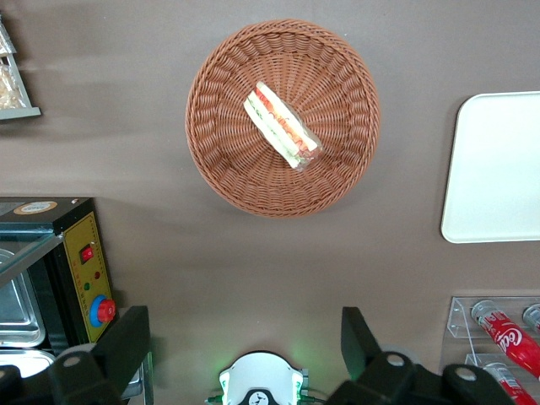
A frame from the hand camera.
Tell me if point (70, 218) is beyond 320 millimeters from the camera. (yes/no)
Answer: Yes.
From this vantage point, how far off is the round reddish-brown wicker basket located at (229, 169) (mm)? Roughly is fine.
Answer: The depth is 560 millimeters.
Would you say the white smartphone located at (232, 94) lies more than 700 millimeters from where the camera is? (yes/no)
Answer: I don't see a white smartphone.
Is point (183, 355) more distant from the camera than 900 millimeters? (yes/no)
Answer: No.
